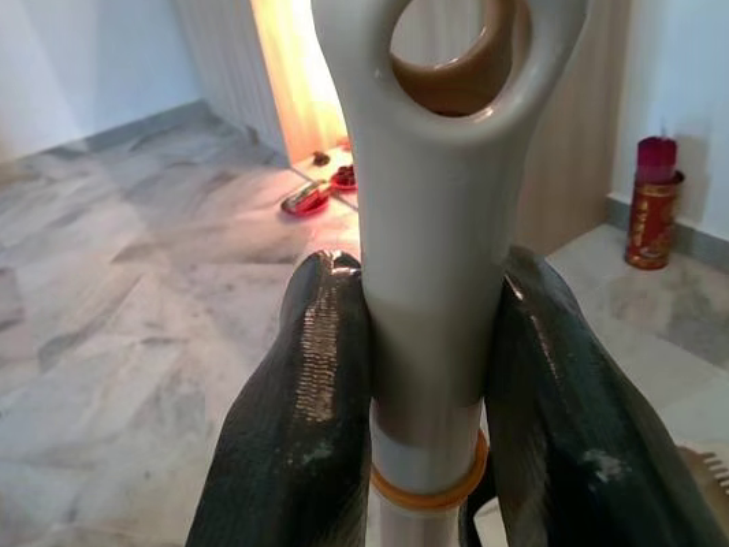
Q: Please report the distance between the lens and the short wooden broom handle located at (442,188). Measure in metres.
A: 0.06 metres
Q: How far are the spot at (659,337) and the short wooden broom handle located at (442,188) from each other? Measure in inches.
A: 46 inches
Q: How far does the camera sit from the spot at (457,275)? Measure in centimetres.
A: 7 centimetres
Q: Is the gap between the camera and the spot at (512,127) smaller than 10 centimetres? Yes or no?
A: yes
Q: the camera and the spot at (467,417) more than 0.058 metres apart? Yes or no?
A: yes
